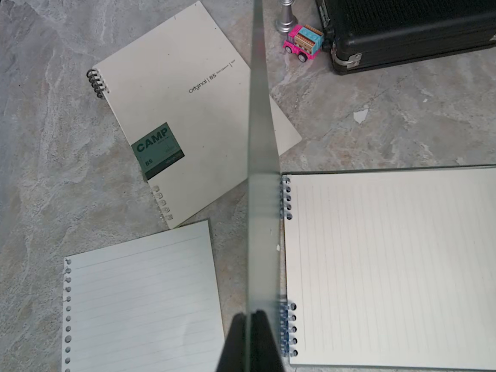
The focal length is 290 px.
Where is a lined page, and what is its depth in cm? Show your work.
Location: (142, 339)
Edges: (63, 315), (220, 315)
Apparent size = 220 - 63 = 157 px
Physical size ≈ 17.8 cm
Depth = focal length · physical size / apparent size = 290 · 17.8 / 157 = 32.9 cm
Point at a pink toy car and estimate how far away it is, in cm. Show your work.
Location: (304, 42)
Edges: (288, 34), (319, 51)
Apparent size = √((319 - 288)² + (51 - 34)²) = 35 px
Physical size ≈ 4.6 cm
Depth = focal length · physical size / apparent size = 290 · 4.6 / 35 = 38.1 cm
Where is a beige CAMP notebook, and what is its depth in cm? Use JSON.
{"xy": [176, 79], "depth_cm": 40.1}
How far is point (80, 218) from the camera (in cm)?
35.6
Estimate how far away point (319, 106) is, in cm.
36.5
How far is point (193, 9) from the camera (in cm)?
44.1
